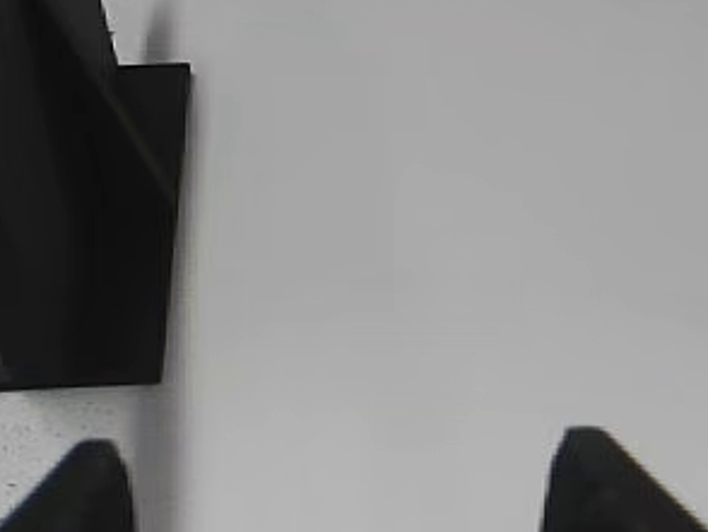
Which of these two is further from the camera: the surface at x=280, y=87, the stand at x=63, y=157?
The surface at x=280, y=87 is the farther one.
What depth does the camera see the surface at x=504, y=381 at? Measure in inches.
15.4in from the camera.
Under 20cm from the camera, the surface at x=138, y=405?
nope
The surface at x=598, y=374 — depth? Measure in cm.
Approximately 39.0cm.
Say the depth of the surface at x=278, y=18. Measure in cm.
Around 51.3cm.
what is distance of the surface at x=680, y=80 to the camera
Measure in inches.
18.7in.
